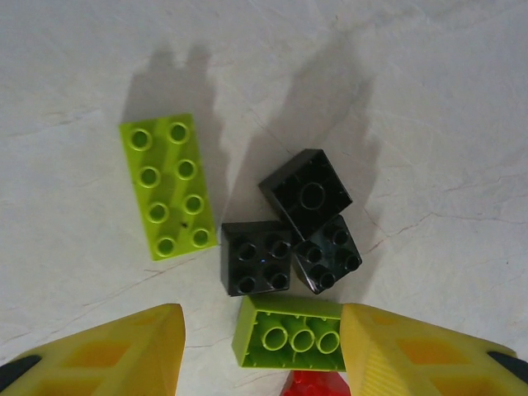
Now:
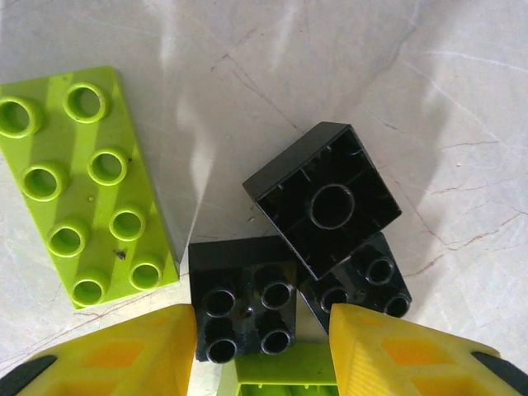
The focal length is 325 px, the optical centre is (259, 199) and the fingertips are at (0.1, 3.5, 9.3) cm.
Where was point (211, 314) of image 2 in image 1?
[242, 259]
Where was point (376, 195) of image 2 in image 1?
[337, 191]
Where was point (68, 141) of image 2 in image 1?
[162, 154]
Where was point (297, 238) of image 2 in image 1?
[292, 214]
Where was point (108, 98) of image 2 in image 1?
[190, 130]
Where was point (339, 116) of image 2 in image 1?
[314, 146]
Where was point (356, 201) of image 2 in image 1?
[326, 194]
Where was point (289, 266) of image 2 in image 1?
[287, 234]
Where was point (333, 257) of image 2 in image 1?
[313, 228]
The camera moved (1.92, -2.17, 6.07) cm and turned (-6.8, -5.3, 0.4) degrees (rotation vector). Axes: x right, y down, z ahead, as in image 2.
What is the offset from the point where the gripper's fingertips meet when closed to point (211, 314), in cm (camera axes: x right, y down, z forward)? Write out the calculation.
In image 1: (242, 259)
Lens distortion: small
With the camera's turn undone = (242, 259) rotated by (6.8, 5.3, -0.4) degrees = (272, 220)
Disparity in y = 220 - 314 = -94 px
Pixels from centre = 220 - 199 = 21 px
Depth = (focal length · move down - pixels from centre · move ahead) / disparity = (325 · (-2.17) - 21 · 6.07) / (-94) = (-705.25 - 127.47) / (-94) = -832.72 / (-94) = 8.9 cm
Right of the camera = (x - centre x) · depth / focal length = (211 - 259) · 8.9 / 325 = -1.3 cm
Down from the camera = (y - centre y) · depth / focal length = (314 - 199) · 8.9 / 325 = 3.1 cm
Offset = (right, down, depth) - fingertips = (-1.3, 3.1, 8.9) - (0.1, 3.5, 9.3) = (-1.4, -0.4, -0.4) cm
Between the fingers? yes
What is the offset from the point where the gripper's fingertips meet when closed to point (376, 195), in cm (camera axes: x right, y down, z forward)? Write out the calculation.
In image 1: (337, 191)
Lens distortion: small
With the camera's turn undone = (337, 191) rotated by (6.8, 5.3, -0.4) degrees = (370, 151)
Disparity in y = 151 - 195 = -44 px
Pixels from centre = 151 - 199 = -48 px
Depth = (focal length · move down - pixels from centre · move ahead) / disparity = (325 · (-2.17) - (-48) · 6.07) / (-44) = (-705.25 - (-291.36)) / (-44) = -413.89 / (-44) = 9.4 cm
Right of the camera = (x - centre x) · depth / focal length = (376 - 259) · 9.4 / 325 = 3.4 cm
Down from the camera = (y - centre y) · depth / focal length = (195 - 199) · 9.4 / 325 = -0.1 cm
Offset = (right, down, depth) - fingertips = (3.4, -0.1, 9.4) - (0.1, 3.5, 9.3) = (3.3, -3.6, 0.1) cm
Between the fingers? no
